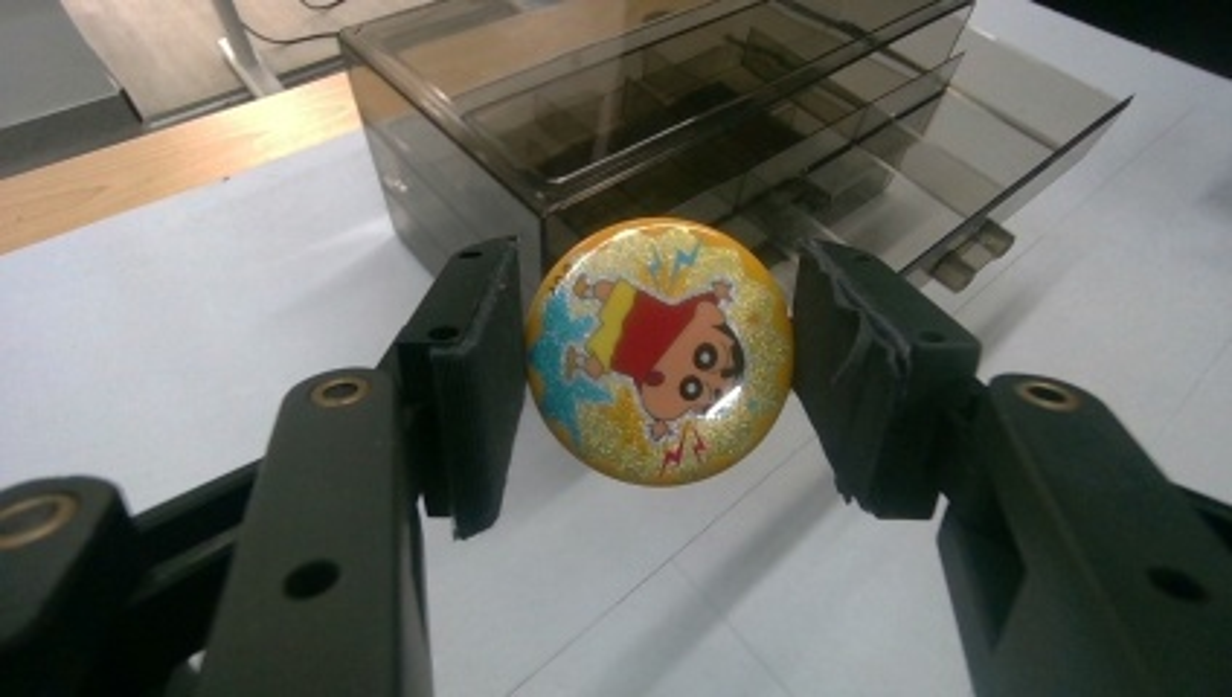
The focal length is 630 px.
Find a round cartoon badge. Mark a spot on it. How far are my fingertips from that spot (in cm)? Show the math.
Where the fingertips would meet: pixel (644, 321), depth ≈ 10.8 cm
Round cartoon badge: pixel (655, 323), depth ≈ 9.5 cm
Forward = object depth − fingertip depth = 9.5 − 10.8 = -1.3 cm
Right of the fingertips ≈ 0.1 cm
Down from the fingertips ≈ 0.1 cm
Straight-line distance = √(forward² + right² + down²) = √((-1.3)² + 0.1² + 0.1²) = 1.3 cm
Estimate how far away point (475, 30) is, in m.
0.240
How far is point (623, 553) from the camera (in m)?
0.222
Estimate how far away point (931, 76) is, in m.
0.274
